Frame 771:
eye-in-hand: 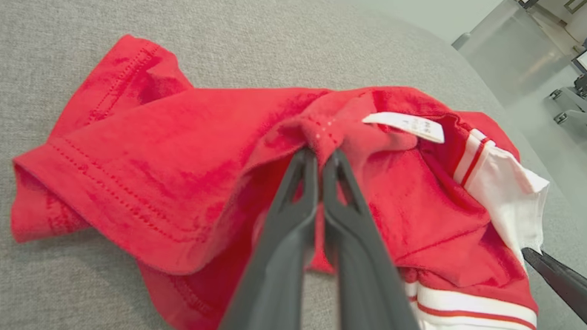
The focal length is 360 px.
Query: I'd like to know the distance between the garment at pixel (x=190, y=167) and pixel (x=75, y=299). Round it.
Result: Looks like 7 cm.
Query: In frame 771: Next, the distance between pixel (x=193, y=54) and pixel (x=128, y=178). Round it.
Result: Around 12 cm.
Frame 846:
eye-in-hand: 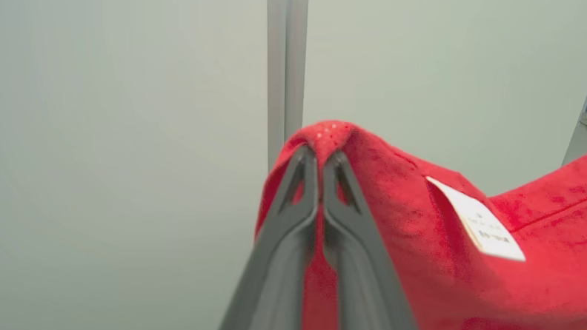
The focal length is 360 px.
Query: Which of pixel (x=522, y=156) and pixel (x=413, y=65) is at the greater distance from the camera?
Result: Pixel (x=522, y=156) is further.
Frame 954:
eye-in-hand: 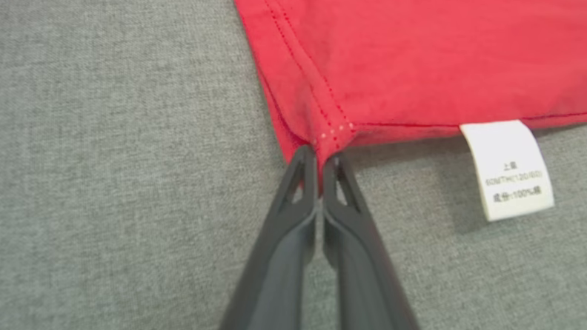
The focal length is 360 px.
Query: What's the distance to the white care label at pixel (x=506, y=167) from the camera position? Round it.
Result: The camera is 11 cm from the white care label at pixel (x=506, y=167).
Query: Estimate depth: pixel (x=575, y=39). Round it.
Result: Estimated at 16 cm.
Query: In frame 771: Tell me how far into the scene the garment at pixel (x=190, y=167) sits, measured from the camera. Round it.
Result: 15 cm.
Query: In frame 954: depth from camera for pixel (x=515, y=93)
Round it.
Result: The camera is 14 cm from pixel (x=515, y=93).
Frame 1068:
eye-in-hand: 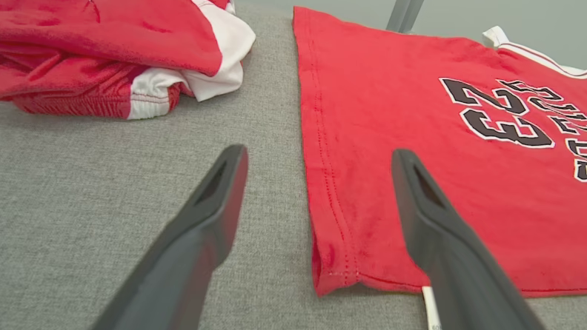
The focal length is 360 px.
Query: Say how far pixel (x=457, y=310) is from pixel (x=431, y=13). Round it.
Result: Roughly 80 cm in a straight line.
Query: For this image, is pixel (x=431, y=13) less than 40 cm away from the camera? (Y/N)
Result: N
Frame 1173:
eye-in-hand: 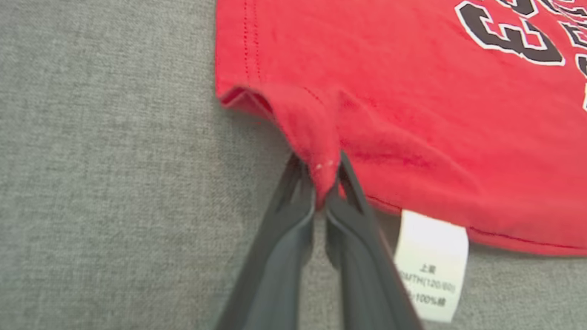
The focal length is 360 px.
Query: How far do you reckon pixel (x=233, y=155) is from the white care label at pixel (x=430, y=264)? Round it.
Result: I get 7 cm.
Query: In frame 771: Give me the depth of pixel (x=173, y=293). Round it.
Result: Looks like 15 cm.
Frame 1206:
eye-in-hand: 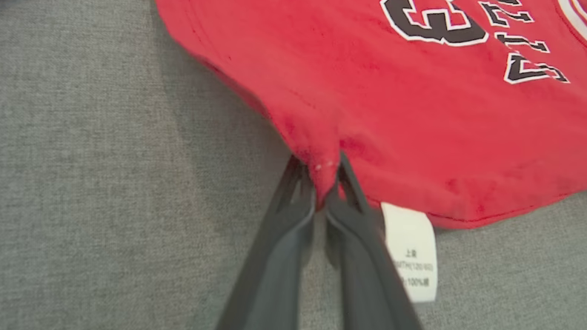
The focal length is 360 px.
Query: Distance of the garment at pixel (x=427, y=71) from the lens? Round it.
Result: 22 cm or so.
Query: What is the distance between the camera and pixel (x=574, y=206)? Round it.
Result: The depth is 22 cm.
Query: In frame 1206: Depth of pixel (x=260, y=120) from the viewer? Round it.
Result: About 17 cm.
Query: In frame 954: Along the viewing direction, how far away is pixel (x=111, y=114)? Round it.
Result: Looks like 12 cm.
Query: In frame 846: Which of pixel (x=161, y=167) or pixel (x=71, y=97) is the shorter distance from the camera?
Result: Going with pixel (x=71, y=97).
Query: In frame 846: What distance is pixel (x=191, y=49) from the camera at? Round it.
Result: Pixel (x=191, y=49) sits about 48 cm away.
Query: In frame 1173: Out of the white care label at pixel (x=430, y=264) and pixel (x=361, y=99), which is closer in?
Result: The white care label at pixel (x=430, y=264) is nearer.
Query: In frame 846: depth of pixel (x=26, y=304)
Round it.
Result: Approximately 53 cm.
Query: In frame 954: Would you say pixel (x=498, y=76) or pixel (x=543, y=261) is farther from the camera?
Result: That's pixel (x=498, y=76).
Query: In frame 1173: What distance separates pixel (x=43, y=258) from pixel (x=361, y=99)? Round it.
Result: Close to 12 cm.
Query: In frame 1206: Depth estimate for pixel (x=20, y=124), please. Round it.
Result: Roughly 13 cm.
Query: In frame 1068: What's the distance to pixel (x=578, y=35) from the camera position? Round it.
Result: Looks like 78 cm.
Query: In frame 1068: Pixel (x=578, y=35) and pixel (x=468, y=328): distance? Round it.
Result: It's about 101 cm.
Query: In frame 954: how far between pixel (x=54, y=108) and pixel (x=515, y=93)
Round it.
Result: About 17 cm apart.
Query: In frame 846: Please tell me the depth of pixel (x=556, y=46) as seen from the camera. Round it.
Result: 81 cm, roughly.
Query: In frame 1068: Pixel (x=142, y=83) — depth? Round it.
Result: About 21 cm from the camera.
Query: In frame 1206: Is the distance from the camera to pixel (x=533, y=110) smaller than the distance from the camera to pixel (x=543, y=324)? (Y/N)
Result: N
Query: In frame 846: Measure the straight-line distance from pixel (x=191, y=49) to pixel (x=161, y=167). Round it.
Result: Around 18 cm.
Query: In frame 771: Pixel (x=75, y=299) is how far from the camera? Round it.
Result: 14 cm from the camera.
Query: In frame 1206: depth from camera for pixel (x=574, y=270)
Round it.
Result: 21 cm or so.
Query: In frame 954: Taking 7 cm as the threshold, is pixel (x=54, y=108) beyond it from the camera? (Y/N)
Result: Y
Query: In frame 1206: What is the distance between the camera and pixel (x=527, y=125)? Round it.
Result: Estimated at 23 cm.
